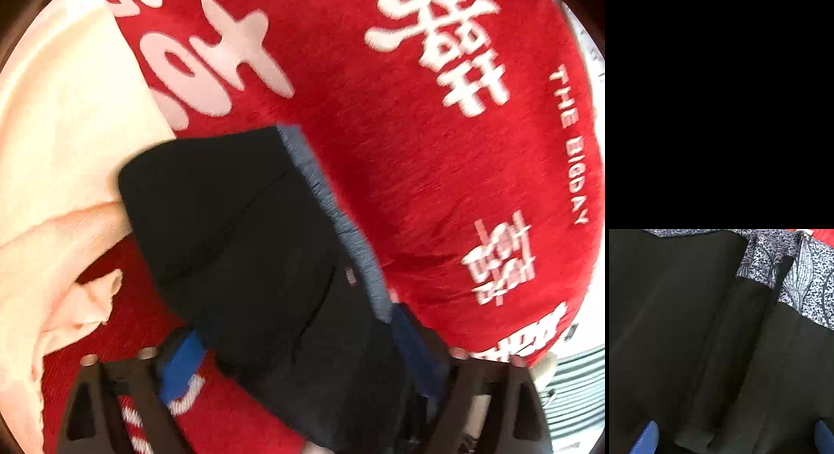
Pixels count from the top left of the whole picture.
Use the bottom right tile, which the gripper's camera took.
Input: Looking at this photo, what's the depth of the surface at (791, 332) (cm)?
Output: 11.0 cm
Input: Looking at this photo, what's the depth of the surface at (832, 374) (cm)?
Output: 10.4 cm
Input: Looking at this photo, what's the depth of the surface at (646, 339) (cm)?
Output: 13.0 cm
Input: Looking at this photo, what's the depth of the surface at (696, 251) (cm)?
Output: 15.4 cm
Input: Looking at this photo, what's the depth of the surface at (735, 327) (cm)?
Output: 11.8 cm
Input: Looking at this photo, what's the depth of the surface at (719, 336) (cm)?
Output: 11.8 cm
